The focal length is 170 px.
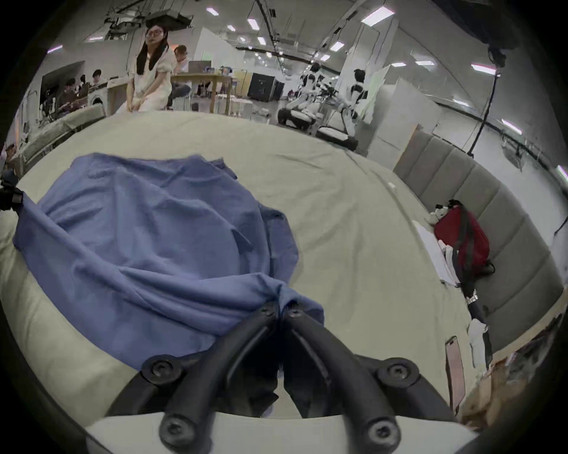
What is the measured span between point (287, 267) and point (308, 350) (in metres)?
0.138

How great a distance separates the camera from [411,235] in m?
0.379

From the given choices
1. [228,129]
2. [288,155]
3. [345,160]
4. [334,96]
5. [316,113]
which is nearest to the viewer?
[288,155]

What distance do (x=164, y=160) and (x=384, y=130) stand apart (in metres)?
3.131

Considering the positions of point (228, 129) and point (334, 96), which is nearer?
point (228, 129)

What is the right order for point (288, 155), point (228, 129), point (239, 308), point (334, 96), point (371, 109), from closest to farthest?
point (239, 308), point (288, 155), point (228, 129), point (334, 96), point (371, 109)

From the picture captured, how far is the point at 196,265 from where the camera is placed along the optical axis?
15.4 centimetres

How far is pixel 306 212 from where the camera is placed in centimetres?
30.4

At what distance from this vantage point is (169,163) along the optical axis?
27.9cm

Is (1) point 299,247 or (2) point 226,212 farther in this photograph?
(1) point 299,247

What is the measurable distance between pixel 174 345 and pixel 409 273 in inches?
14.92

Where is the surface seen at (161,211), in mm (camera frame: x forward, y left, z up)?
(179, 158, 20)

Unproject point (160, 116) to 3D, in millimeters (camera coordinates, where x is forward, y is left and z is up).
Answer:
(575, 628, 562)

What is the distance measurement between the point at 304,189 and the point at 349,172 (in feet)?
0.963

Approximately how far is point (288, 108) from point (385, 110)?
75.11 inches

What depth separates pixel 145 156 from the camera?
11.68 inches

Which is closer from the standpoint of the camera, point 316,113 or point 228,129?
point 228,129

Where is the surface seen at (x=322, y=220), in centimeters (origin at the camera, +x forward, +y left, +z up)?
(30.1, -7.1, 1.1)

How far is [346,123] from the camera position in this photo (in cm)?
231.9

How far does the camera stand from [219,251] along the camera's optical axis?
0.167 meters

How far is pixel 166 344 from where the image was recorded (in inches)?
3.51

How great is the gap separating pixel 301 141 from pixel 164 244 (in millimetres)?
681

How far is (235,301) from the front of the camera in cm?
11.5
